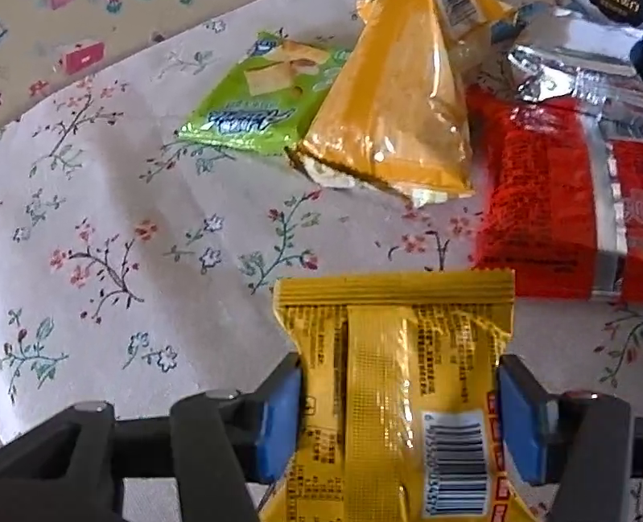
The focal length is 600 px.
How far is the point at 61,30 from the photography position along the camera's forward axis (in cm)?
29.7

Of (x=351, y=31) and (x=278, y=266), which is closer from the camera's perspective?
(x=278, y=266)

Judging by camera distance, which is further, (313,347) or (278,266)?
(278,266)

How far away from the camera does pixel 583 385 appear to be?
0.616 feet

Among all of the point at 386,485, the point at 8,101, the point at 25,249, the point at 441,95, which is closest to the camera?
the point at 386,485

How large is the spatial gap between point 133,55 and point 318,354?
259mm

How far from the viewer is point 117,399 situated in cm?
20.9

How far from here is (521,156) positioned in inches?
8.27

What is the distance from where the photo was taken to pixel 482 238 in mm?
203

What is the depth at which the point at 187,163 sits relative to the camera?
0.896ft

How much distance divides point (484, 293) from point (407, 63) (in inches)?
4.34

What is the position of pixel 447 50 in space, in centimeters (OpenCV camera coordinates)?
(5.6, -9.5, 25.4)

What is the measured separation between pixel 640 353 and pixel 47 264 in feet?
0.81

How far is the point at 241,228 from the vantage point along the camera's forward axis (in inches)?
9.62

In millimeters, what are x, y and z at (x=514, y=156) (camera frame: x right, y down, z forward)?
(71, -39, 212)

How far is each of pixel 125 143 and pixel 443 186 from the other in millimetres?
166

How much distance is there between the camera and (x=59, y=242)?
0.840ft

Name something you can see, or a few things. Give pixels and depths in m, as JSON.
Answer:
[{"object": "silver pouch", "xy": [581, 71], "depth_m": 0.213}, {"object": "long orange bag", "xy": [389, 104], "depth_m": 0.214}, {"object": "green packet", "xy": [249, 96], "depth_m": 0.272}, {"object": "red bag", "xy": [573, 200], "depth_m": 0.197}, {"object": "floral-clothed bench", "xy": [88, 248], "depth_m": 0.249}, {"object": "yellow snack packet", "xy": [397, 368], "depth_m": 0.141}]
